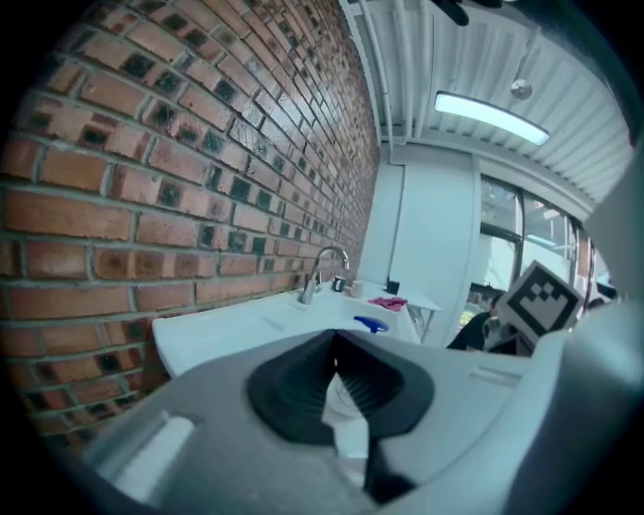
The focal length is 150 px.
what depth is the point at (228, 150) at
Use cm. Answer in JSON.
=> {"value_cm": 24.8}
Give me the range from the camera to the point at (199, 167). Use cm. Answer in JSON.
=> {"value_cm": 20.9}
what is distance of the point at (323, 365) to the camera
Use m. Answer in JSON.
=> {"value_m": 0.086}
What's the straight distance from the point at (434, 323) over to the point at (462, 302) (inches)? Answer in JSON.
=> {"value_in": 17.0}
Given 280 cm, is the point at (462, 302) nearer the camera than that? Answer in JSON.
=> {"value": true}
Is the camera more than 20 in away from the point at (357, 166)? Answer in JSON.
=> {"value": true}
